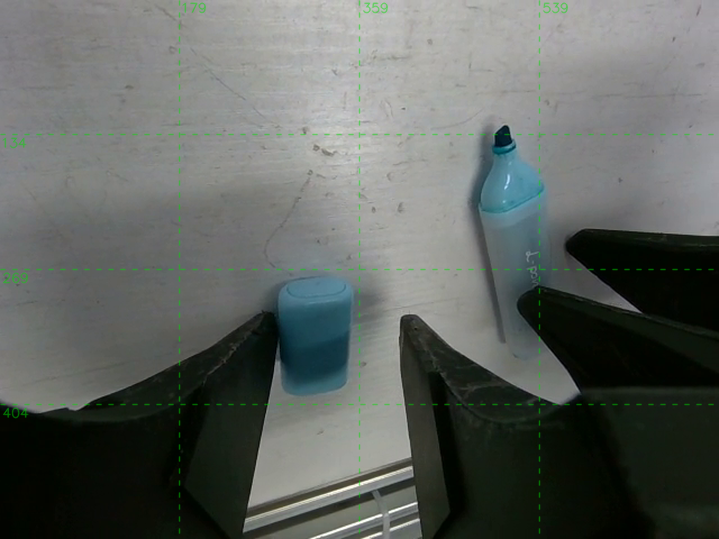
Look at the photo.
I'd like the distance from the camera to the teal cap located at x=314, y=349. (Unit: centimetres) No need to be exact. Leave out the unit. 14
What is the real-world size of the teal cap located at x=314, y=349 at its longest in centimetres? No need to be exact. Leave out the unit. 4
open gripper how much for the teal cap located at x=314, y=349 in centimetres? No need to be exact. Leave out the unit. 2
